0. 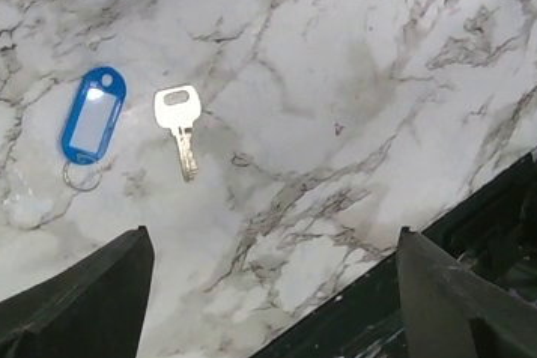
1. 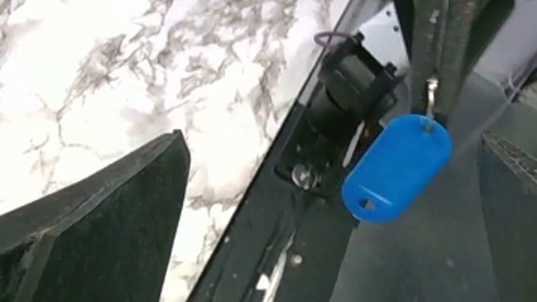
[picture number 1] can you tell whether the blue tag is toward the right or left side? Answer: right
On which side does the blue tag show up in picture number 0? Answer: left
